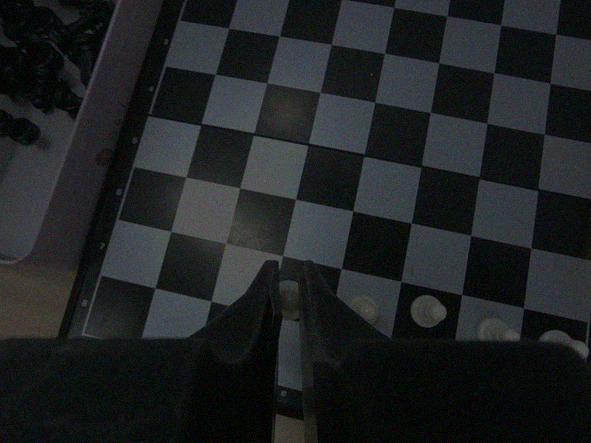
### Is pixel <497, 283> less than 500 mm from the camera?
yes

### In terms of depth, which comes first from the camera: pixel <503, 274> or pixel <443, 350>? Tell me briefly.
Pixel <443, 350>, I think.

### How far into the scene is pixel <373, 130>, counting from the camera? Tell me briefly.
Looks like 225 mm.

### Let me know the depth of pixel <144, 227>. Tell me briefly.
220 mm or so.

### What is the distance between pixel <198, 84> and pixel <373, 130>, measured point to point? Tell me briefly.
I'd say 106 mm.

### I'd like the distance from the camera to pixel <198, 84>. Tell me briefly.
That's 236 mm.

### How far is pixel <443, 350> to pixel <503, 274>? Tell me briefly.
roughly 198 mm

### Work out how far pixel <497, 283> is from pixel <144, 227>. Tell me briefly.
Best guess: 190 mm.

